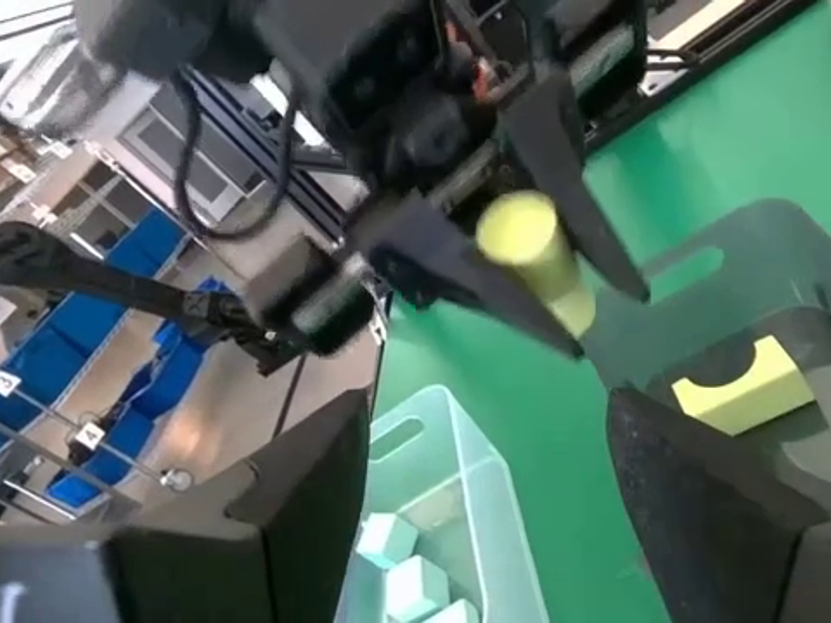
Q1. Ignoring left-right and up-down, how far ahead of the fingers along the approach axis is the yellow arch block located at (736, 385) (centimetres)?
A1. 16.8 cm.

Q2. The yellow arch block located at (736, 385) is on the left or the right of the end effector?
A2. Right.

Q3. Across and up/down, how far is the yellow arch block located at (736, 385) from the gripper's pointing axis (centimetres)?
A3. Right 15.1 cm; down 8.3 cm.

